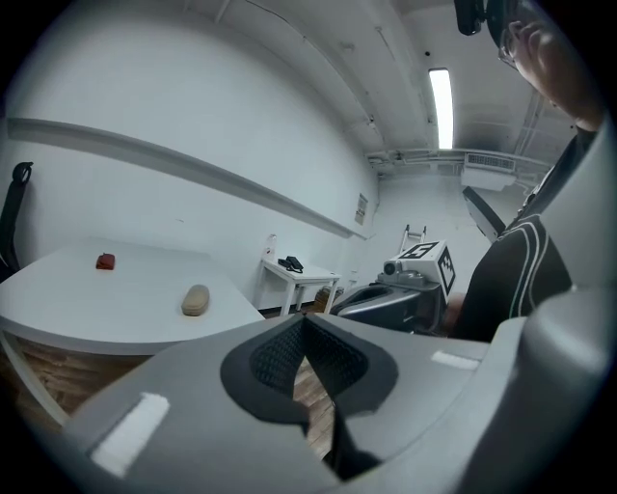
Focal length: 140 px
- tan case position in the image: (195,300)
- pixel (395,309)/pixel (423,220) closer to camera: Pixel (395,309)
